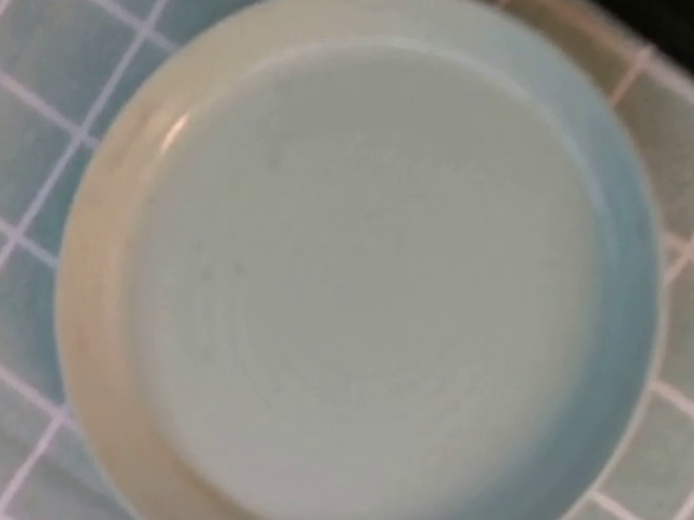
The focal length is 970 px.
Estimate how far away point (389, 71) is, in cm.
33.5
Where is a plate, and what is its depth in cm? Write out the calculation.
Position in the image: (360, 318)
Opposite edges: (58, 293), (659, 293)
Span in pixels = 659 - 58 = 601 px
Real span ≈ 20.4 cm
Distance = focal length · real span / span in pixels = 970 · 20.4 / 601 = 32.9 cm
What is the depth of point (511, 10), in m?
0.341
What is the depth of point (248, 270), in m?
0.342
